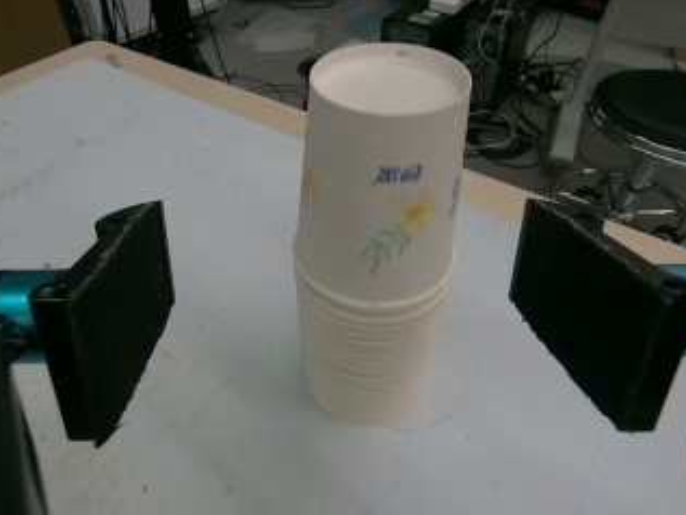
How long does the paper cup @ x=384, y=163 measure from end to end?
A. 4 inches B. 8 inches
A.
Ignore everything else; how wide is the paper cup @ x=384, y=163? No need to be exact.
2 inches
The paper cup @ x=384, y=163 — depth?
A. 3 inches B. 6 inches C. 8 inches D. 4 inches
B.
